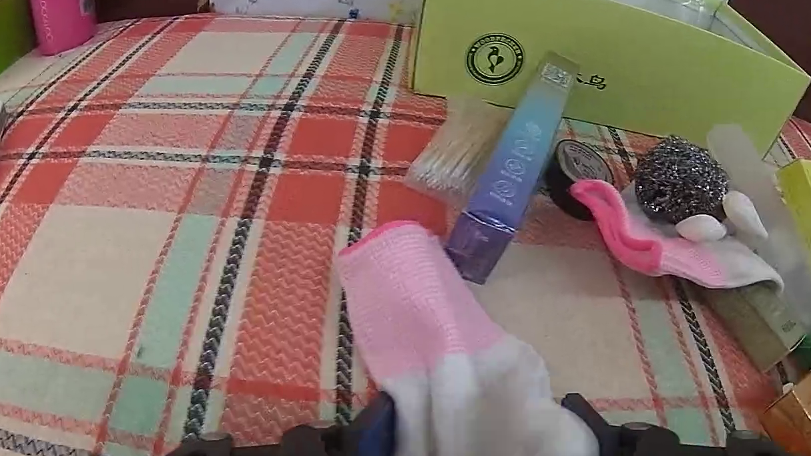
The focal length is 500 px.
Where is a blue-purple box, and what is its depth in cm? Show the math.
Position in the image: (513, 172)
Edge pixels: (490, 156), (539, 181)
Span in the image = sqrt((539 - 490)^2 + (181 - 156)^2) = 55 px
Actual span: about 2.2 cm
Depth = focal length * actual span / span in the image = 500 * 2.2 / 55 = 20.0 cm
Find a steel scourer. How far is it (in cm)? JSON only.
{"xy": [679, 176], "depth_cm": 22.3}
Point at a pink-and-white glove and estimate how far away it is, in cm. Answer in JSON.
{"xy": [446, 339], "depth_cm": 14.4}
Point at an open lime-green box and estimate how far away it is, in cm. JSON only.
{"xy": [593, 51], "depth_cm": 27.5}
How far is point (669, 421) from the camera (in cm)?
18.2
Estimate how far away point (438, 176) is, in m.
0.234
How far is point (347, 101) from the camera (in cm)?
27.4
